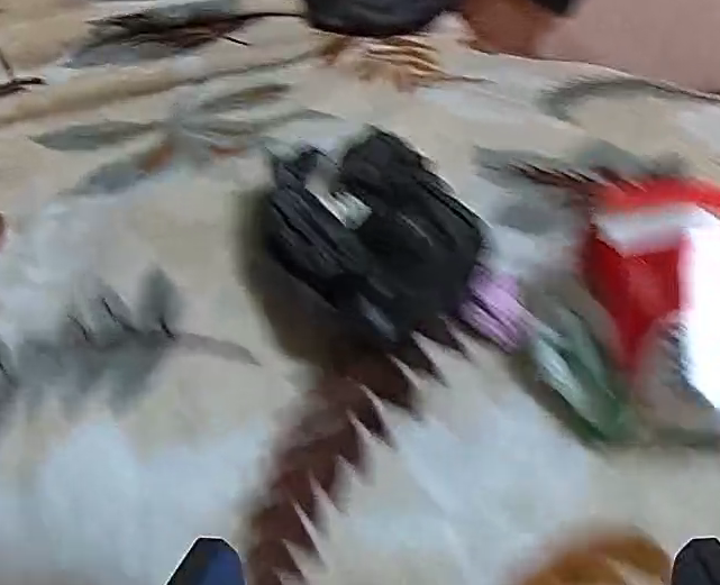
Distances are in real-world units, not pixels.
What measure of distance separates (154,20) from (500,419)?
0.403m

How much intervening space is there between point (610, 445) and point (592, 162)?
9.10 inches

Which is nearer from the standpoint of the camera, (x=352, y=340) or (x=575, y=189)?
(x=352, y=340)

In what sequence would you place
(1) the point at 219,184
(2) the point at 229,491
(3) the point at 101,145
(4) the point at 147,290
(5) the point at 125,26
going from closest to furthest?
(2) the point at 229,491 < (4) the point at 147,290 < (1) the point at 219,184 < (3) the point at 101,145 < (5) the point at 125,26

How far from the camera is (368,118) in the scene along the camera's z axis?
0.424 m

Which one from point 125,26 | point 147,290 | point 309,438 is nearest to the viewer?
point 309,438

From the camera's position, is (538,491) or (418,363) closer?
(538,491)

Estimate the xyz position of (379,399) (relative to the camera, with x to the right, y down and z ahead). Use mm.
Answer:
(7, 41, 263)

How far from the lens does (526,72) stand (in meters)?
0.535

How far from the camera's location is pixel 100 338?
9.95 inches

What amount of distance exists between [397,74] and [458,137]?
0.279ft

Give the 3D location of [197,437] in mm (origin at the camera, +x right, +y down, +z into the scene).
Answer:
(-58, 50, 237)

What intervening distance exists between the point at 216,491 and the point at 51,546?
60mm

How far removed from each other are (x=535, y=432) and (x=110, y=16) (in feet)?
1.444

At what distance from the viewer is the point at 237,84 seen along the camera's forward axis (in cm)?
44.0

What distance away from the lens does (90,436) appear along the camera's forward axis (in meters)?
0.226

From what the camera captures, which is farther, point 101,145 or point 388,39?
point 388,39

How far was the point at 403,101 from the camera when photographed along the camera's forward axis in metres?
0.450

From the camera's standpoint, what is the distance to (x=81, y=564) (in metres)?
0.194

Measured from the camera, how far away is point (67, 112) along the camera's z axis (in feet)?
1.303

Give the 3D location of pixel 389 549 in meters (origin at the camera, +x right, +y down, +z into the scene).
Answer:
(0.008, 0.083, 0.213)

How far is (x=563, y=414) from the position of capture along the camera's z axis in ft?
0.872

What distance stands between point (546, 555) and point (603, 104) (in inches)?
15.36
